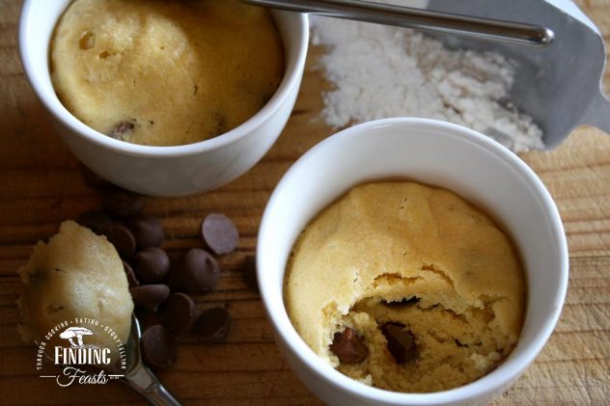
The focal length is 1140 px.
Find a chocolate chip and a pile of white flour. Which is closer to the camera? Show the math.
Chocolate chip: pixel (194, 273), depth ≈ 37.0 cm
Pile of white flour: pixel (416, 81), depth ≈ 41.3 cm
Comparison: 37.0 < 41.3
Closer to the camera: chocolate chip
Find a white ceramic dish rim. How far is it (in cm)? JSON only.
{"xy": [445, 395], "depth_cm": 30.4}
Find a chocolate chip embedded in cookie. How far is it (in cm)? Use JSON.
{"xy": [400, 342], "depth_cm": 34.4}
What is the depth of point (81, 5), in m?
0.364
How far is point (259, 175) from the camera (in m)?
0.397
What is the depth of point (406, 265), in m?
0.340
